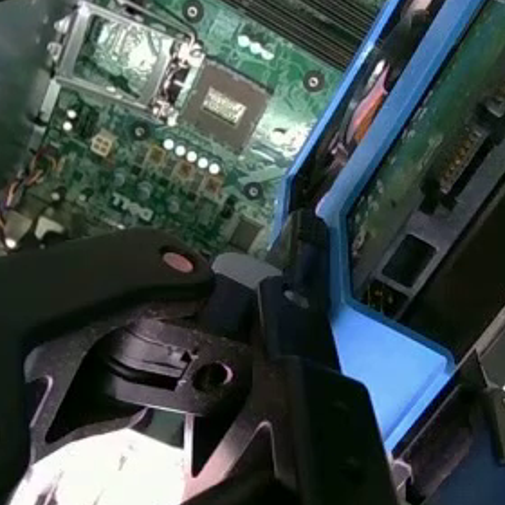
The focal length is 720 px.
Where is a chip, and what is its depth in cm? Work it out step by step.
Pixel: (226, 105)
Edge pixels: (193, 89), (256, 123)
Apparent size = sqrt((256 - 193)**2 + (123 - 89)**2) = 72 px
Physical size ~ 4.0 cm
Distance from the camera = focal length * physical size / apparent size = 720 * 4.0 / 72 = 40.0 cm
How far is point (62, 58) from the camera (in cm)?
37.3
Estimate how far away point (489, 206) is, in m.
0.13
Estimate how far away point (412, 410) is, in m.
0.14
